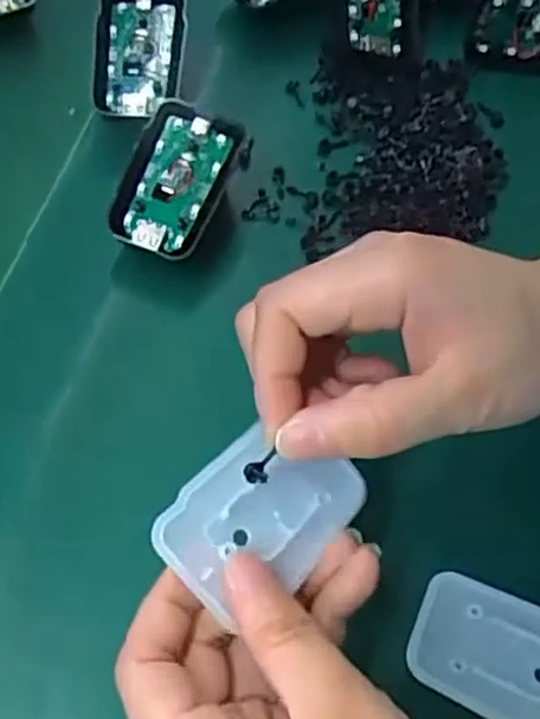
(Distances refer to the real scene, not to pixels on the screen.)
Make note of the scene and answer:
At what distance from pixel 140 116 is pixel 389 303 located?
20.7cm

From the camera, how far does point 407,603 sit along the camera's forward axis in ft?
0.931

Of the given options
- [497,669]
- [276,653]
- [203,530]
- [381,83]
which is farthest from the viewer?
[381,83]

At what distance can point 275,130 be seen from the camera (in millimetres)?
392

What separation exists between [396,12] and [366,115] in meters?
0.060

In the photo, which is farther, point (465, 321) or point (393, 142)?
point (393, 142)

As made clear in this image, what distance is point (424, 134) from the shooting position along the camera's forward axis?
389 mm

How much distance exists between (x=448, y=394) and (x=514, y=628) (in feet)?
0.380

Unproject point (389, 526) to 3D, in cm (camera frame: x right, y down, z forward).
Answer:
(4.5, 6.4, 29.3)

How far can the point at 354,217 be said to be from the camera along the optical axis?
0.363 m

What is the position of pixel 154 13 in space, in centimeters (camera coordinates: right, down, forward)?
(-5.7, -17.2, 37.3)

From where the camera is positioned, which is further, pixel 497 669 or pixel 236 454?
pixel 497 669

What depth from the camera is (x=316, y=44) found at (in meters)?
0.407

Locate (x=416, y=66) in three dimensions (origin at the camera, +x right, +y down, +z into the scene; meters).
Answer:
(0.078, -0.157, 0.411)

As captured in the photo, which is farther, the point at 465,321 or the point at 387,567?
the point at 387,567

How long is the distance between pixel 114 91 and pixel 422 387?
0.235m

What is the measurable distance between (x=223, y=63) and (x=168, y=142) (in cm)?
9.2

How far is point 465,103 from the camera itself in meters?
0.408

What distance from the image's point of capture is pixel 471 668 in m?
0.275

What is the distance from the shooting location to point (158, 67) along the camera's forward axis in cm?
37.0

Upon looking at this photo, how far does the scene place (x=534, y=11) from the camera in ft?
1.337

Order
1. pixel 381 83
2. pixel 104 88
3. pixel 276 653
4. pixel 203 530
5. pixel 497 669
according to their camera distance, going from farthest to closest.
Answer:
1. pixel 381 83
2. pixel 104 88
3. pixel 497 669
4. pixel 203 530
5. pixel 276 653

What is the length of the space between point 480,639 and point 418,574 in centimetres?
3.1
